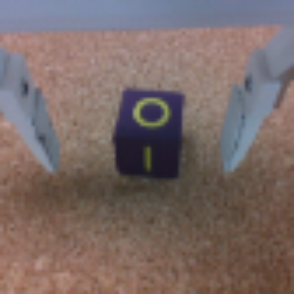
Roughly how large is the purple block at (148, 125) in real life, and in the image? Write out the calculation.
True size ≈ 4.4 cm
Edge pixels: (144, 172), (151, 92)
Apparent size = √((151 − 144)² + (172 − 92)²) = 80 px
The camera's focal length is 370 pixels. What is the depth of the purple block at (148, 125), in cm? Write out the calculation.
Depth = focal length × true size ÷ apparent size = 370 × 4.4 ÷ 80 = 20.4 cm
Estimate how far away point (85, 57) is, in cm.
28.3
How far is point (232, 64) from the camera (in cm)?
27.7
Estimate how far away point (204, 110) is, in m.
0.246
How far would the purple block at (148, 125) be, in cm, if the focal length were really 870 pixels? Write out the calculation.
Depth = focal length × true size ÷ apparent size = 870 × 4.4 ÷ 80 = 47.9 cm
